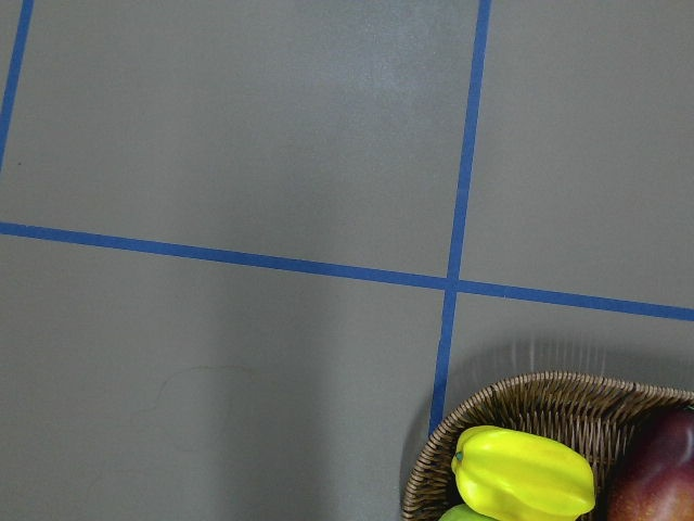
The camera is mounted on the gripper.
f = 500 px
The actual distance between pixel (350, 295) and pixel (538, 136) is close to 8.2 inches.
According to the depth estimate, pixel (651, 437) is 14.3 inches from the camera.
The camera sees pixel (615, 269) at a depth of 16.3 inches.
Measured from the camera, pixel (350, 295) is 16.5 inches away.
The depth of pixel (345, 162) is 16.8 inches.
